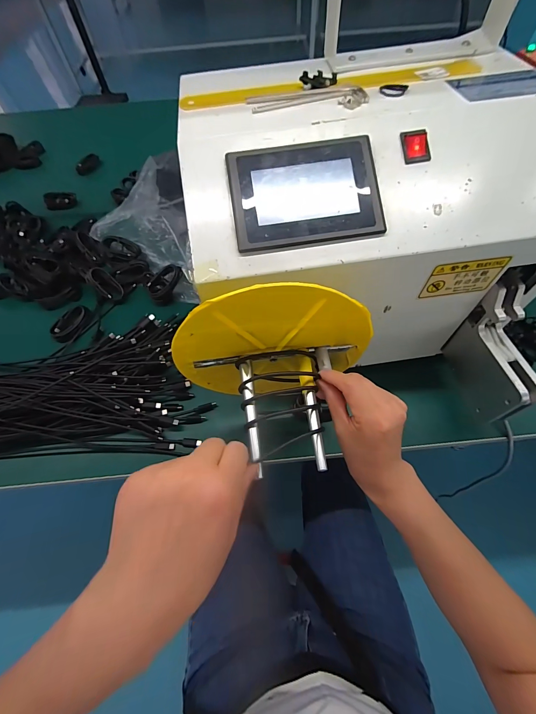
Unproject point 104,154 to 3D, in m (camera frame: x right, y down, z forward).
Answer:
(-0.448, -0.558, 0.823)

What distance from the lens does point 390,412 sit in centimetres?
24.9

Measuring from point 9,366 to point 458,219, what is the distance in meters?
0.65

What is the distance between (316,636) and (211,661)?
0.515 ft

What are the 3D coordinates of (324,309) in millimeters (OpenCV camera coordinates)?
(50, -42, 262)

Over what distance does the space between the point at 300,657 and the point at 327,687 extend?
0.06 m

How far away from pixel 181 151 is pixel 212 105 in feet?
0.29

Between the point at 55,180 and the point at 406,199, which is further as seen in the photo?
the point at 55,180

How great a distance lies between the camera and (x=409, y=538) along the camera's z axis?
0.28m

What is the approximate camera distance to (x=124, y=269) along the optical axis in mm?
580

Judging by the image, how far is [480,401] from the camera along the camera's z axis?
393 mm

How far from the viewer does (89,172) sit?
799 millimetres

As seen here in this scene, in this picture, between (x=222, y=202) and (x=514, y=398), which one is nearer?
(x=222, y=202)

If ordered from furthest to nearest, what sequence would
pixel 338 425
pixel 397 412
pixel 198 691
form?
pixel 198 691
pixel 338 425
pixel 397 412

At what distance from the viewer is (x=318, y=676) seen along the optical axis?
1.142 ft

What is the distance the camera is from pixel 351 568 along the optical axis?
0.49 meters

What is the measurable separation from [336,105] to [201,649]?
727 millimetres

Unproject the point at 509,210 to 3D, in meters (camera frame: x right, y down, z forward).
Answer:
(0.231, -0.140, 0.286)

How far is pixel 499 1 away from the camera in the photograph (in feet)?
1.10

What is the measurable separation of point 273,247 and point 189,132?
0.15 meters

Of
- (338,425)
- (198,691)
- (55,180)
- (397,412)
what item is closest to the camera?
(397,412)

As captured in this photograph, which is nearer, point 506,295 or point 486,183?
point 486,183

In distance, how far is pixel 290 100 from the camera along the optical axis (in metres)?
0.32
